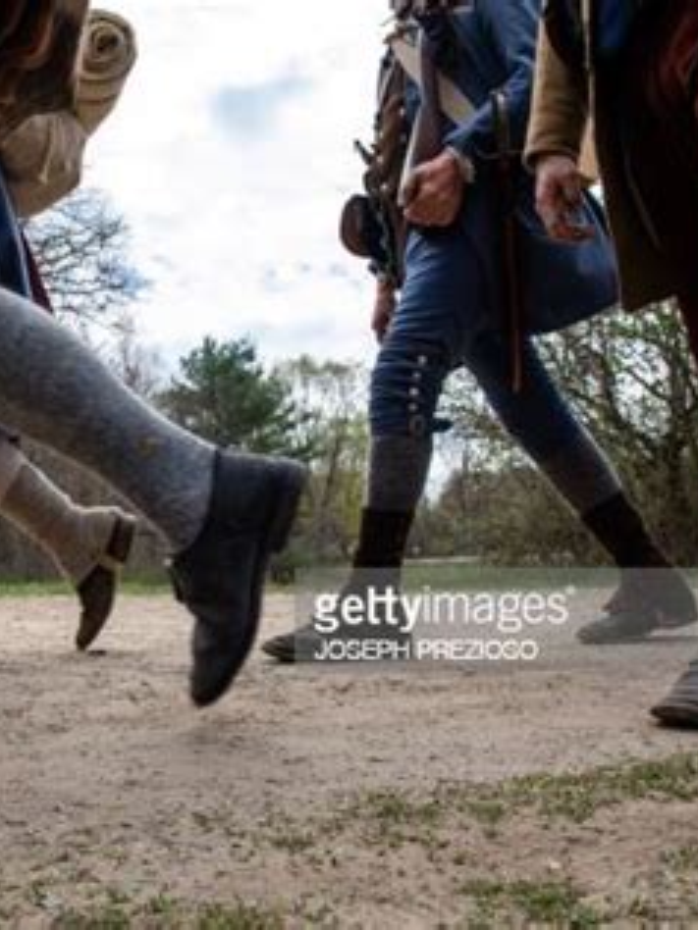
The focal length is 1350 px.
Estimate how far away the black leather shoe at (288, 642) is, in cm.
284.0
